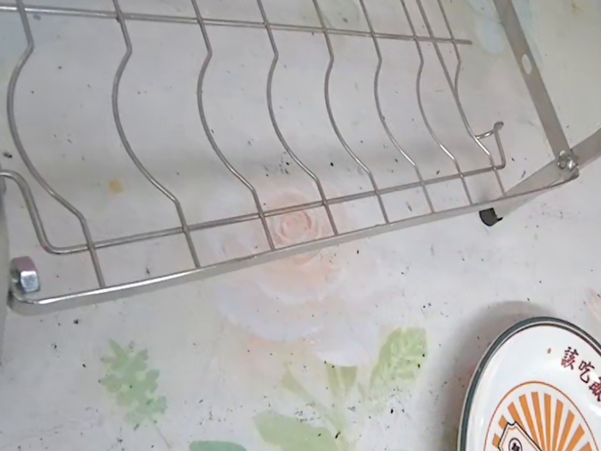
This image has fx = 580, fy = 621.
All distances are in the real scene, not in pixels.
Question: Find the distance between the point at (289, 204) and the point at (119, 320). Tell me briefly.
Answer: roughly 105 mm

Question: Can you tell how far the point at (173, 404) is from the camera? Tell me briefly.
Answer: 266 mm.

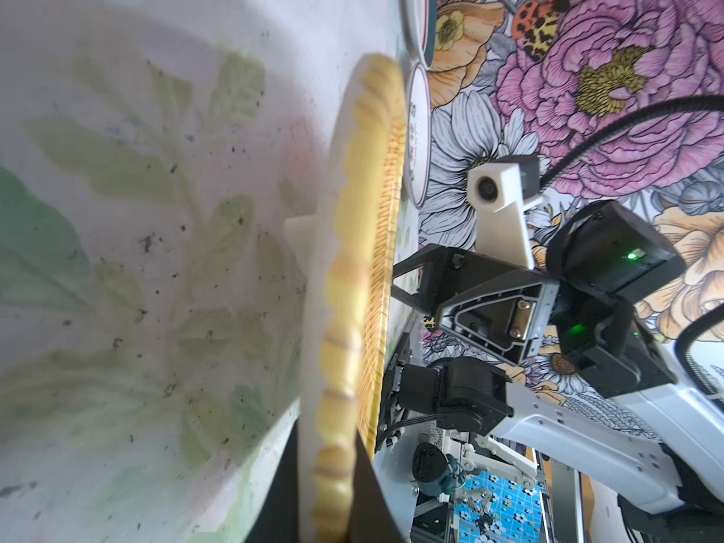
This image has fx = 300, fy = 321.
Question: Find the distance between the point at (526, 289) and the point at (120, 383). Tell me briefly.
Answer: roughly 245 mm

Question: Can you tell how far the point at (526, 289) is from the camera? Tell me briefly.
Answer: 235 mm.

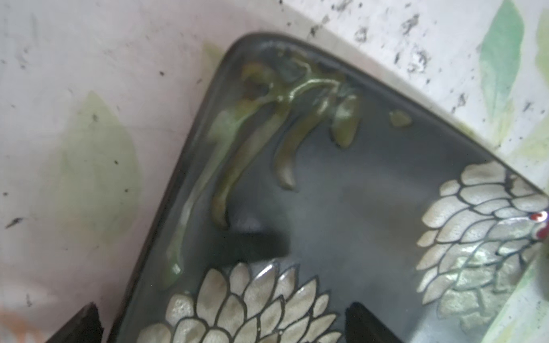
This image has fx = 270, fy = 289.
Question: Find the distance between the point at (389, 61) and the point at (488, 140). Tell me briefly.
Answer: roughly 87 mm

Question: Can you tell how far the point at (185, 1) is from the camera? Tell me briefly.
Answer: 77 mm.

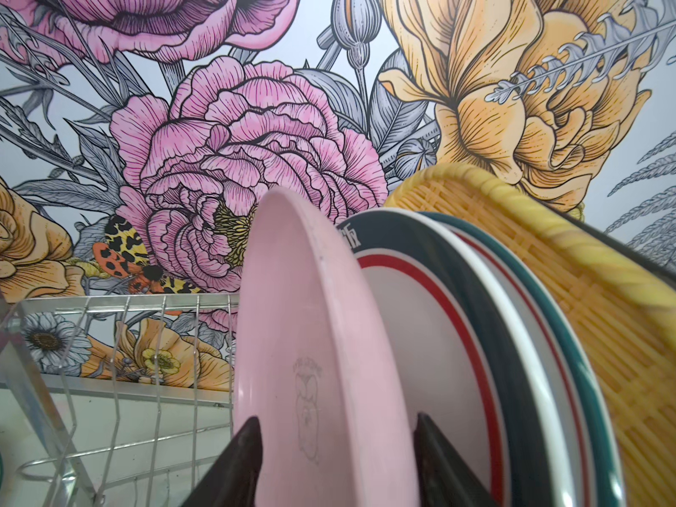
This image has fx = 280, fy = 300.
Question: Find the distance between the point at (587, 372) and the point at (53, 176). Tell me briefly.
Answer: roughly 474 mm

Question: Can you tell how far the point at (273, 122) is from the camera? Tell me briefly.
Answer: 314 mm.

